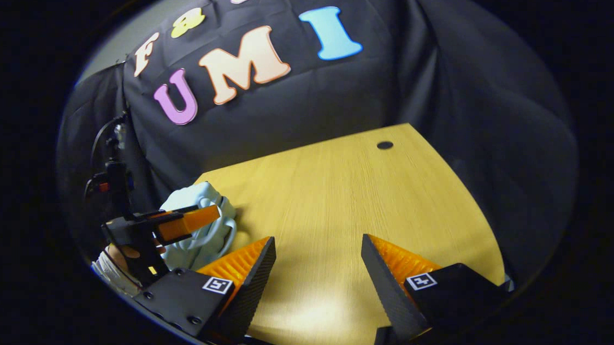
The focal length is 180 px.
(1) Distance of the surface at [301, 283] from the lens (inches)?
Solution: 10.0 inches from the camera.
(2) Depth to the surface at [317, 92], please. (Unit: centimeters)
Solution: Roughly 59.8 centimeters.
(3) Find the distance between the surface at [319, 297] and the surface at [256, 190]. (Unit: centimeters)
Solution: I get 42.6 centimeters.
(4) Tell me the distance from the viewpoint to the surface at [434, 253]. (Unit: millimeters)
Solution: About 202 millimeters from the camera.
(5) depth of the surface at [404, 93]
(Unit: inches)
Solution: It's roughly 21.4 inches from the lens.
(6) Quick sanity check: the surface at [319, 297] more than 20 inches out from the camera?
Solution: no
